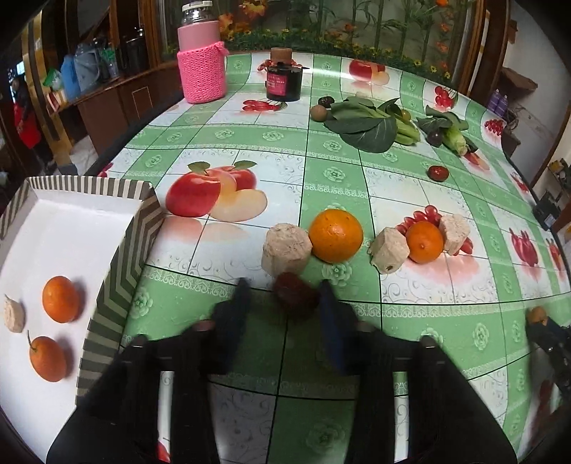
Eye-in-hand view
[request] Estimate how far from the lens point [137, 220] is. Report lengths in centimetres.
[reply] 11.5
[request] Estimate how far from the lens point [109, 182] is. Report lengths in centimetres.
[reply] 12.9
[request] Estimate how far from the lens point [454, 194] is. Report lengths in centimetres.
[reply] 19.7
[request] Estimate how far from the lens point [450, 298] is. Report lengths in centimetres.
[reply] 12.5
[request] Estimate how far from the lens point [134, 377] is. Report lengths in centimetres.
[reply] 4.8
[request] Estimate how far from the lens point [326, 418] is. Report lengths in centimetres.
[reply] 8.3
